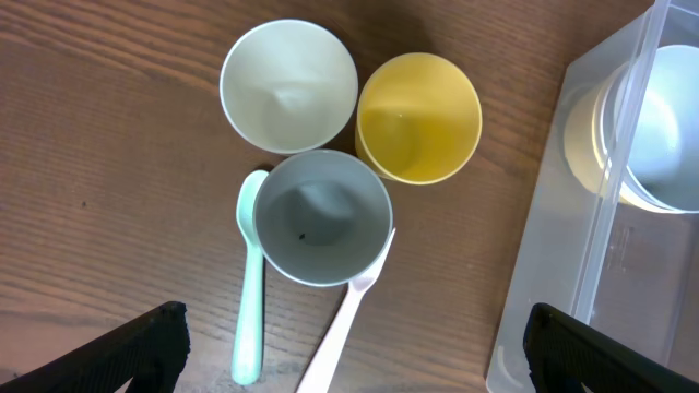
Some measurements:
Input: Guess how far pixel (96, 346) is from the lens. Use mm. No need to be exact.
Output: 70
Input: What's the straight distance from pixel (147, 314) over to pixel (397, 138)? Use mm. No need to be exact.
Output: 235
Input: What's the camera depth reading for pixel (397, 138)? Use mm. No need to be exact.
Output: 289
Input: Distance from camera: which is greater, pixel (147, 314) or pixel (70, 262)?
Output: pixel (70, 262)
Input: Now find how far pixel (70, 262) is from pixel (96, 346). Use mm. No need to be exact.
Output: 244
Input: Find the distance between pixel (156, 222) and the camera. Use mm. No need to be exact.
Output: 266
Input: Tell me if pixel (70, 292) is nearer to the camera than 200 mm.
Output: no
